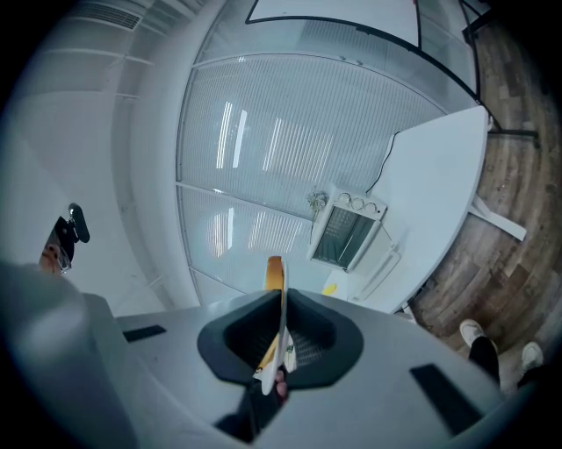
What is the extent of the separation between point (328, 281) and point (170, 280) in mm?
2695

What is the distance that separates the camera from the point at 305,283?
1.163 metres

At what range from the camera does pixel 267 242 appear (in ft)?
3.536

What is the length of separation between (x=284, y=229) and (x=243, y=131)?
0.765 metres

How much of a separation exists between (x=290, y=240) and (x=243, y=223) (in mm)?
404

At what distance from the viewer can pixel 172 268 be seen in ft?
5.601

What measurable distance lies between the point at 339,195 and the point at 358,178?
0.354 metres

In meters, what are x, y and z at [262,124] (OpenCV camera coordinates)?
(-0.136, -0.647, 0.737)

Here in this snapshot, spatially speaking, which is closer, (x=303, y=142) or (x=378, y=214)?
(x=378, y=214)

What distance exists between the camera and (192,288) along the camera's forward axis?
177.7 cm

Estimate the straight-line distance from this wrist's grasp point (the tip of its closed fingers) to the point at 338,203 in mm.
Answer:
524

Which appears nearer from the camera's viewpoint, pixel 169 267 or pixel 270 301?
pixel 270 301

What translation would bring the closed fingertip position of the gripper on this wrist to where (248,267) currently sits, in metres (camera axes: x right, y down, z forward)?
(-0.328, 0.369, 1.141)

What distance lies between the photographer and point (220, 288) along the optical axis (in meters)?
1.544

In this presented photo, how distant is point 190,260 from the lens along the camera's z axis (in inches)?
59.00

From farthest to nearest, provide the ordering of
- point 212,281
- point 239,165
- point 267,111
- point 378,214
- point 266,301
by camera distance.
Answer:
point 212,281
point 239,165
point 267,111
point 378,214
point 266,301

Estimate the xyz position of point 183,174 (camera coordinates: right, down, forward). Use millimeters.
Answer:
(-919, -467, 1018)

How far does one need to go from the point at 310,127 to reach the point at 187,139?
1018 mm

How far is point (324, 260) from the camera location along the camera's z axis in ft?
2.341

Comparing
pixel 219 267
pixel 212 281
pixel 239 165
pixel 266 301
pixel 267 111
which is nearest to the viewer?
pixel 266 301

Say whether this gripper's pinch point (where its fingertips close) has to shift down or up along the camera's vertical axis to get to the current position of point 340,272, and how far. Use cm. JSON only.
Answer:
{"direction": "down", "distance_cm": 28.0}

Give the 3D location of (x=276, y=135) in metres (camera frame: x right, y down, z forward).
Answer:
(-0.043, -0.566, 0.749)

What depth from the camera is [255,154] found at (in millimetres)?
827

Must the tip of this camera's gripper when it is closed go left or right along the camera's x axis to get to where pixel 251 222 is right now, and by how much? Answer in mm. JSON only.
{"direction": "left", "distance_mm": 243}

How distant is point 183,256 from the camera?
1466 mm

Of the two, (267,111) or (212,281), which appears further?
(212,281)

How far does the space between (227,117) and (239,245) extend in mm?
1042
